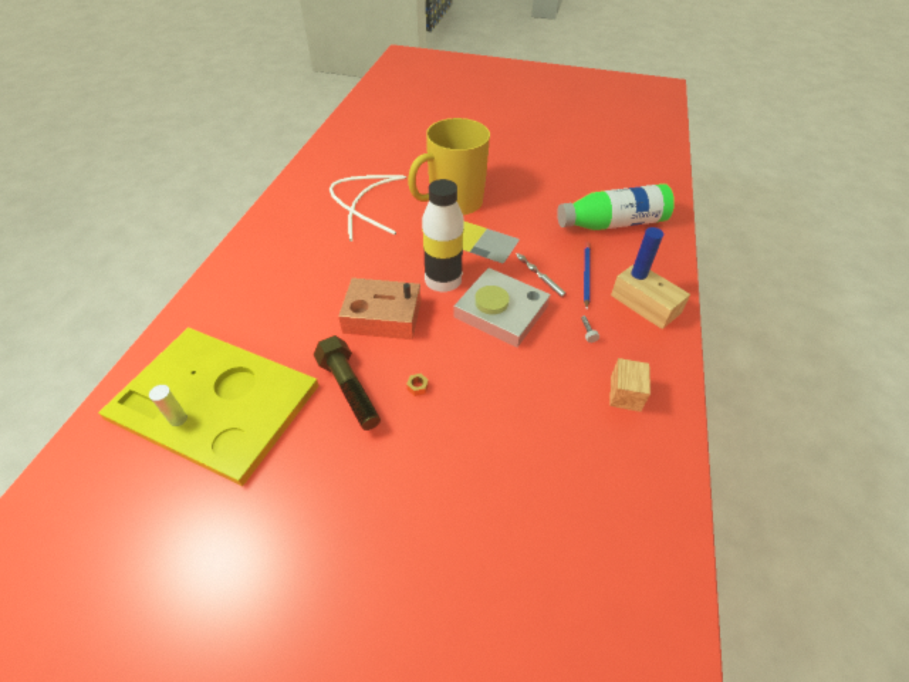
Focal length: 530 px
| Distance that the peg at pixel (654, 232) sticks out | 2 inches |
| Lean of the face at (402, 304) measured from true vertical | 88 deg |
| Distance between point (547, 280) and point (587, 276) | 2 inches |
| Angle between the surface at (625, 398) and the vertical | 0 deg |
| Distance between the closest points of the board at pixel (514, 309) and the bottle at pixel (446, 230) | 1 inch |
